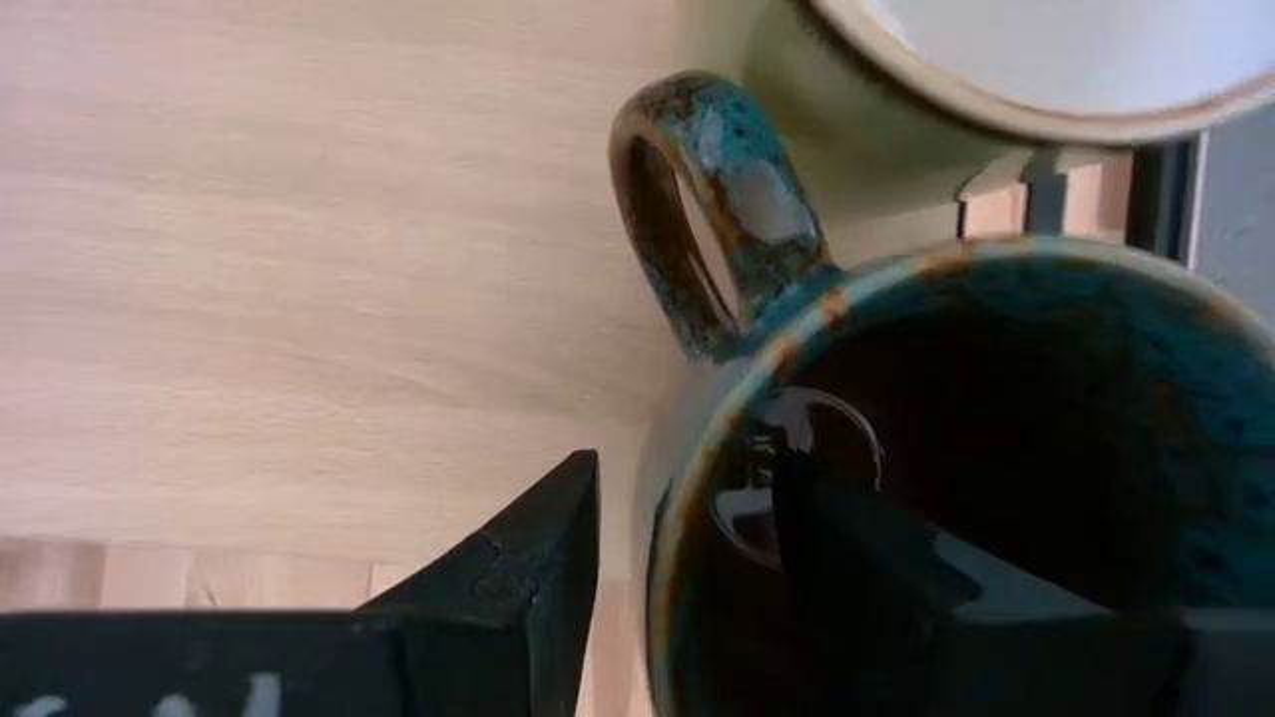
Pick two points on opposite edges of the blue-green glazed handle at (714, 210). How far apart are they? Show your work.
Real size ≈ 3.9 cm
Edge pixels: (655, 84), (762, 311)
Apparent size = √((762 - 655)² + (311 - 84)²) = 251 px
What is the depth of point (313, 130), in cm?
18.7
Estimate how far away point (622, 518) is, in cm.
19.3
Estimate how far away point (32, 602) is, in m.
0.32
